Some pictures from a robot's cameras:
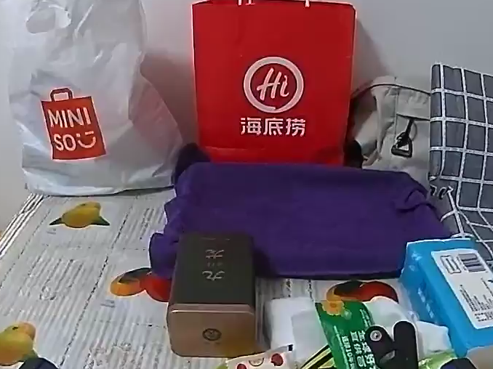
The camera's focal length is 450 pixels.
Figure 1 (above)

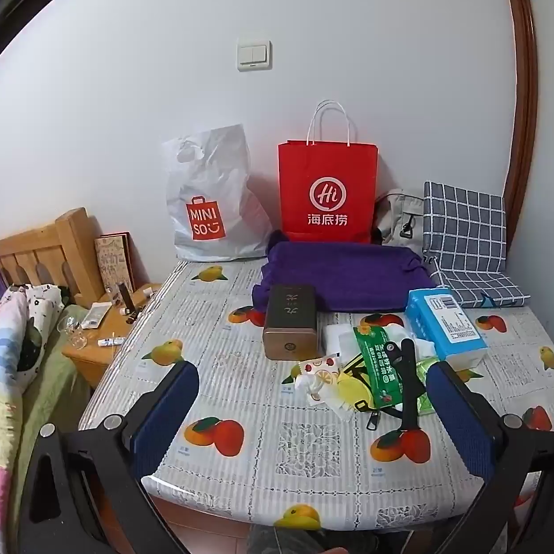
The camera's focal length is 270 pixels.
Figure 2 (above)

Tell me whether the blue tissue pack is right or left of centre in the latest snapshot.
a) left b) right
b
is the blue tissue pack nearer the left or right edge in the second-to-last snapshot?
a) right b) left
a
